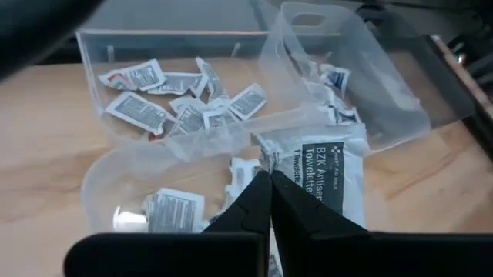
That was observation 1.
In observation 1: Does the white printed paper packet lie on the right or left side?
left

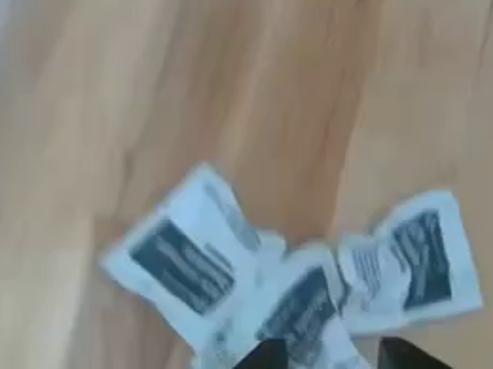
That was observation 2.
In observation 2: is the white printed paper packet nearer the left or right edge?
right

